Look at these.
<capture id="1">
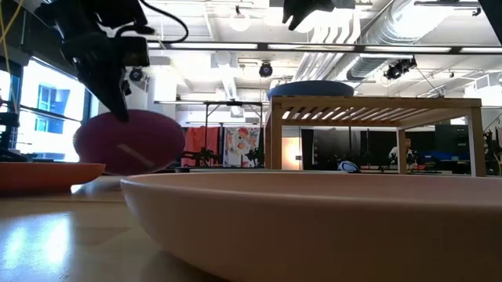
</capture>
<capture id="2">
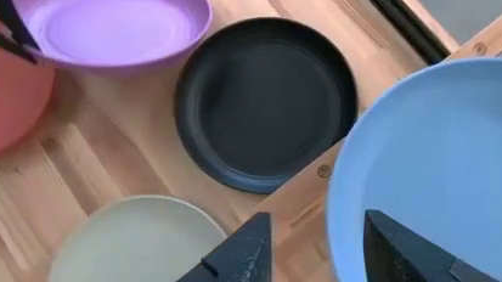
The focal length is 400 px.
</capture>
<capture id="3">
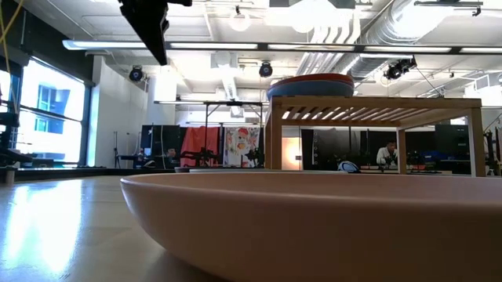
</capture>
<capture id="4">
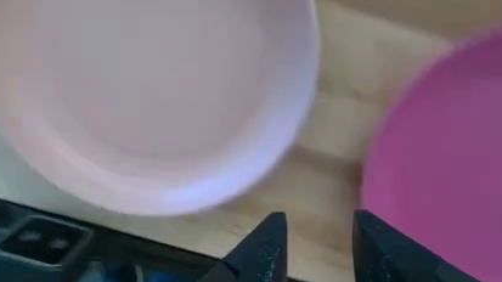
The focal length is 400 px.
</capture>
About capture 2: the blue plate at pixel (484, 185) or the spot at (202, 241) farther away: the spot at (202, 241)
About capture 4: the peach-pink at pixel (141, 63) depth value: 0.25 m
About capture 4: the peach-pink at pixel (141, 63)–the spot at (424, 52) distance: 0.18 m
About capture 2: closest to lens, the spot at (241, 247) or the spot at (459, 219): the spot at (241, 247)
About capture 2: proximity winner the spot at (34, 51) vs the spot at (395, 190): the spot at (395, 190)
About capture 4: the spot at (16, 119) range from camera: 0.25 m
